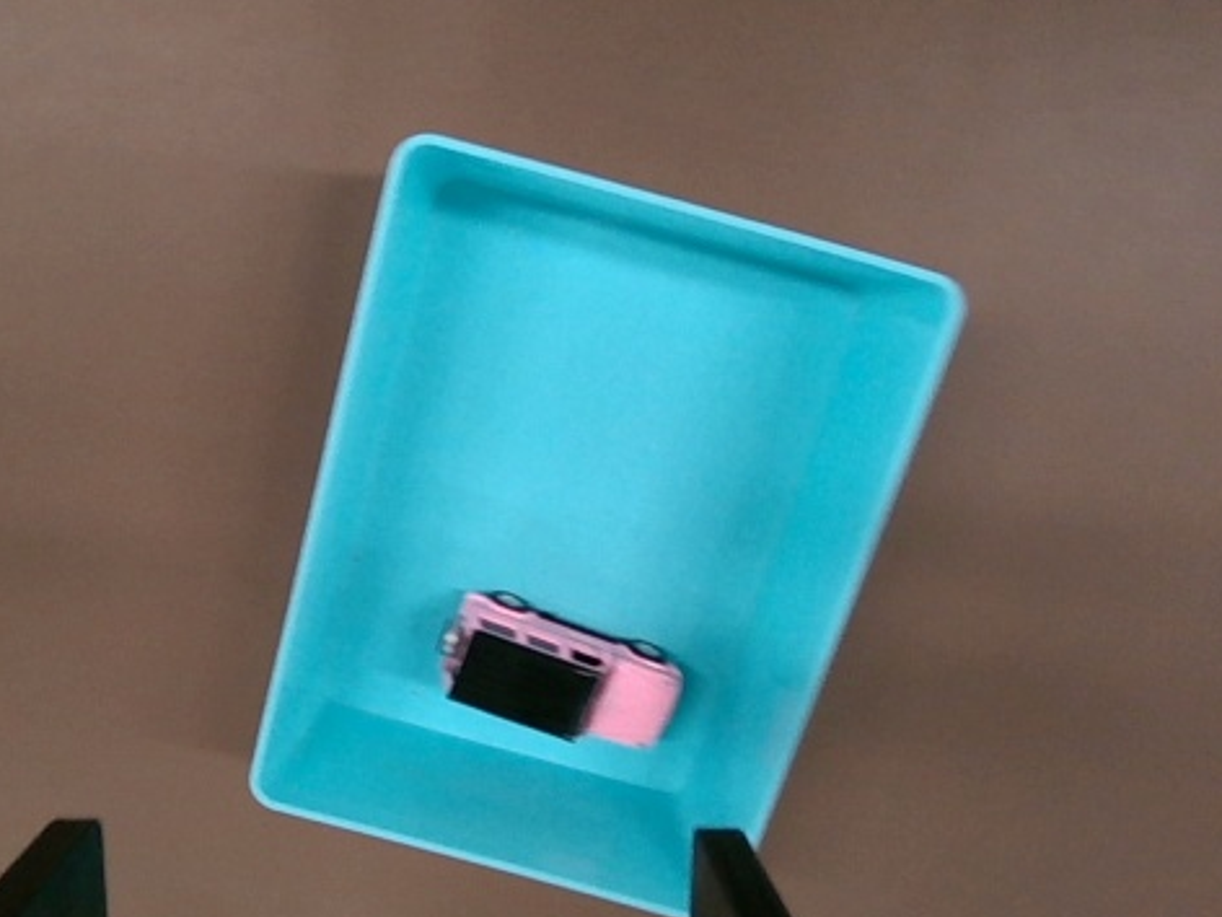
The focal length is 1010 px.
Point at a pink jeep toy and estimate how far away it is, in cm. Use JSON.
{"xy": [521, 661], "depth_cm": 50.5}
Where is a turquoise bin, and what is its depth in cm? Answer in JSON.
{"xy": [630, 407], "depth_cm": 51.2}
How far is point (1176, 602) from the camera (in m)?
0.516
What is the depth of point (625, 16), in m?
0.471
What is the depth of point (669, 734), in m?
0.552
